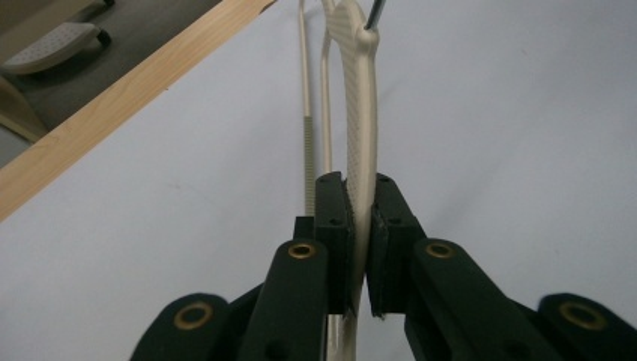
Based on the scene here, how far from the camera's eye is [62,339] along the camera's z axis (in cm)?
19.5

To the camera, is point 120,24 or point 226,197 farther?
point 120,24

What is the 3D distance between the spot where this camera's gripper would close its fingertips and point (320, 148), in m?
0.115

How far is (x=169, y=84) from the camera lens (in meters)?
0.323

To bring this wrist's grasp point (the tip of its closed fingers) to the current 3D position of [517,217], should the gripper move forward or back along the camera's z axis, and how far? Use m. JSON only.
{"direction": "forward", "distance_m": 0.062}

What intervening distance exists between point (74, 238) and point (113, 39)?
1.638 m

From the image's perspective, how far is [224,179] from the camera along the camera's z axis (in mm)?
228

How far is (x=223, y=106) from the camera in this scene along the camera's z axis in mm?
264

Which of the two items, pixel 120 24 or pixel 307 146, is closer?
pixel 307 146

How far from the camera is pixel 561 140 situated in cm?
19.1

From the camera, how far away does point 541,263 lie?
162 mm

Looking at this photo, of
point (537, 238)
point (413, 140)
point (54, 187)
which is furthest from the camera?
point (54, 187)

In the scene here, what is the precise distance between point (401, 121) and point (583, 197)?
11.0 cm

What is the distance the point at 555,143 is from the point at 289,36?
22.0cm

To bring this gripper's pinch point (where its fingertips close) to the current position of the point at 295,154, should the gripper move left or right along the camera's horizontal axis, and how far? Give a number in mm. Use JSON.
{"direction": "left", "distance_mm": 26}

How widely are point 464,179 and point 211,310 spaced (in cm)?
17.2

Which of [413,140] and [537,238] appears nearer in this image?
[537,238]

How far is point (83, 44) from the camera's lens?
1423 millimetres

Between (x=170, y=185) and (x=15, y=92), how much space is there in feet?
5.475

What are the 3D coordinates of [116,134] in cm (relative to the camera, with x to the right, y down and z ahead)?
(-17.1, -3.9, 27.4)

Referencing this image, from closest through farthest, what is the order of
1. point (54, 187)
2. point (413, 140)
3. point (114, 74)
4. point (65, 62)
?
point (413, 140)
point (54, 187)
point (114, 74)
point (65, 62)

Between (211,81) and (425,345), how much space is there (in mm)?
272

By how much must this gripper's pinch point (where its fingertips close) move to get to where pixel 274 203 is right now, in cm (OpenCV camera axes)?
(-3.9, 0.8, 9.7)

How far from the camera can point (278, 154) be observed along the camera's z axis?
22.9 centimetres

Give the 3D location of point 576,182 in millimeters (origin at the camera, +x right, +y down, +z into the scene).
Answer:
(141, 1, 178)

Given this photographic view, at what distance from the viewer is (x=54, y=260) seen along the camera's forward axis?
22.5cm

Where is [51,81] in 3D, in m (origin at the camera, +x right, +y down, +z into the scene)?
(-1.189, -0.437, 1.438)
